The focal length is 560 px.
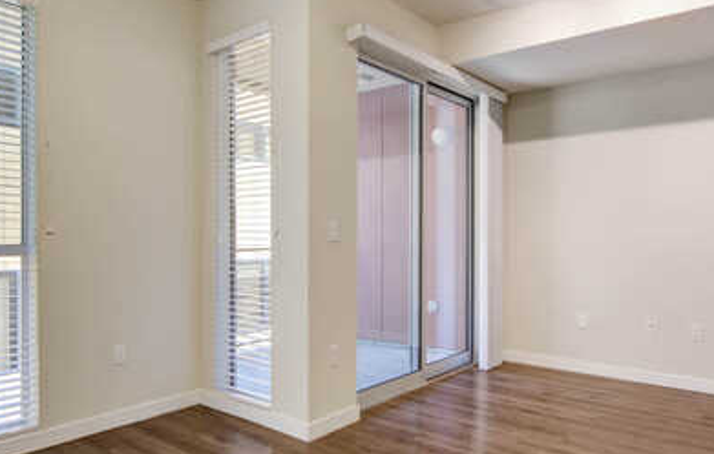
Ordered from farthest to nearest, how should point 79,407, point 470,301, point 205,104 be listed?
point 470,301 > point 205,104 > point 79,407

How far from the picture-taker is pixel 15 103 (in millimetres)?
3061

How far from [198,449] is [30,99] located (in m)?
2.11

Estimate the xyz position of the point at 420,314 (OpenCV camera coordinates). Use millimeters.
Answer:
(495, 667, 4207)

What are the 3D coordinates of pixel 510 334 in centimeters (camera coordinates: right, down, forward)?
(142, 99, 506)

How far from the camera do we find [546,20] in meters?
3.70

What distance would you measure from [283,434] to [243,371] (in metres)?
0.55

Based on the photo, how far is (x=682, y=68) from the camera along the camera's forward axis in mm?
4164

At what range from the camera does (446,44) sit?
4248 millimetres

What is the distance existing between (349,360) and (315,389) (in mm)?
343

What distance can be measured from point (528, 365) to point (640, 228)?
1.52 meters

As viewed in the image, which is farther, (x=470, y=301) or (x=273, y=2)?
(x=470, y=301)

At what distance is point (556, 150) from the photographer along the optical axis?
15.7 feet

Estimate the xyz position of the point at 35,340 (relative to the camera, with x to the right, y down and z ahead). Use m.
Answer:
(-1.74, 0.62, 3.10)

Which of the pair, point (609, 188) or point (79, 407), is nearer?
point (79, 407)

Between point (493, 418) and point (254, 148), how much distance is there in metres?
2.32

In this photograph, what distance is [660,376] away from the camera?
422 cm

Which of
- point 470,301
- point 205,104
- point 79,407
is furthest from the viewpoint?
point 470,301

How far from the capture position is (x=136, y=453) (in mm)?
3036

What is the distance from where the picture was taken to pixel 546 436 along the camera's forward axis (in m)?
3.20

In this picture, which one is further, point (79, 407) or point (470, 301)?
point (470, 301)

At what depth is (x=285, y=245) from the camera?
3351mm

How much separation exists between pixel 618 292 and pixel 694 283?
0.56 metres
